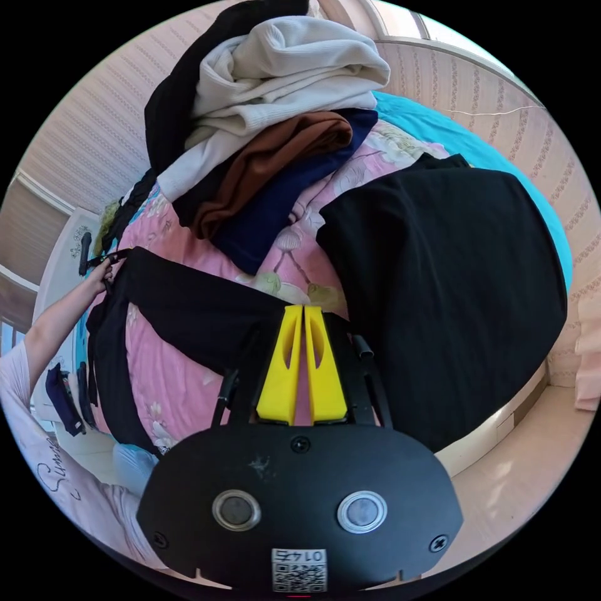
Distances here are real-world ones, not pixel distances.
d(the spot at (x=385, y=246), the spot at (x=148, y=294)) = 43 centimeters
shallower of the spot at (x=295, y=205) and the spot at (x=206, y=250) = the spot at (x=295, y=205)
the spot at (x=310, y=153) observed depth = 19 centimeters
